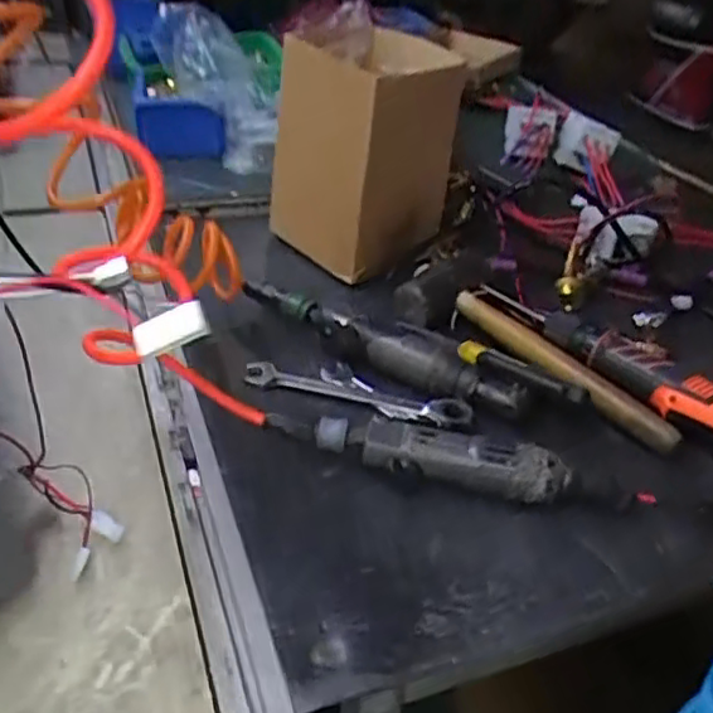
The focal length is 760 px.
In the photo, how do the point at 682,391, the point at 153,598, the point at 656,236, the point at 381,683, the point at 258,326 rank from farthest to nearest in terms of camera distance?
the point at 656,236 → the point at 258,326 → the point at 682,391 → the point at 153,598 → the point at 381,683

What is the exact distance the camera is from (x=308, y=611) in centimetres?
46.8

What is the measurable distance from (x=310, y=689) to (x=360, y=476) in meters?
0.167

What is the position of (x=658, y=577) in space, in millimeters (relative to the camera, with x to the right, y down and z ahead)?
(207, 151, 521)

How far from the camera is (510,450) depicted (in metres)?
0.547

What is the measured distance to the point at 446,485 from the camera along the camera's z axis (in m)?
0.551

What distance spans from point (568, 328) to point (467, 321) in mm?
98

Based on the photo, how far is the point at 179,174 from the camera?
36.72 inches

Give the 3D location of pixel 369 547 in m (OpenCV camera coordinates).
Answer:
(0.009, 0.128, 0.512)

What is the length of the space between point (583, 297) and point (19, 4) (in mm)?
557

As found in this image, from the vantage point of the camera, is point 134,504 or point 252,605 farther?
point 134,504

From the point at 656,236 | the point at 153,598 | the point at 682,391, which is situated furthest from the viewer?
the point at 656,236

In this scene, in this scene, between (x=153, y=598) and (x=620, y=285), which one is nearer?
(x=153, y=598)

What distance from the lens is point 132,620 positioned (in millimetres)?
468

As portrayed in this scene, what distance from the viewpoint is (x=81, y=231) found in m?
0.861

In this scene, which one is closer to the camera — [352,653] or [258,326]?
[352,653]

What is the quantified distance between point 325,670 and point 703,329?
639mm

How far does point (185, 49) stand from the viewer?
92.2cm

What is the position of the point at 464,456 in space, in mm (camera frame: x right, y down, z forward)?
(78, 72, 548)

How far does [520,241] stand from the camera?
844 mm

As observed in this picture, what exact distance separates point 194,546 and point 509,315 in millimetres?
356

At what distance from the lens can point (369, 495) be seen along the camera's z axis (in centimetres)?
54.7

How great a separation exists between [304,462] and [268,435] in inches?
1.35
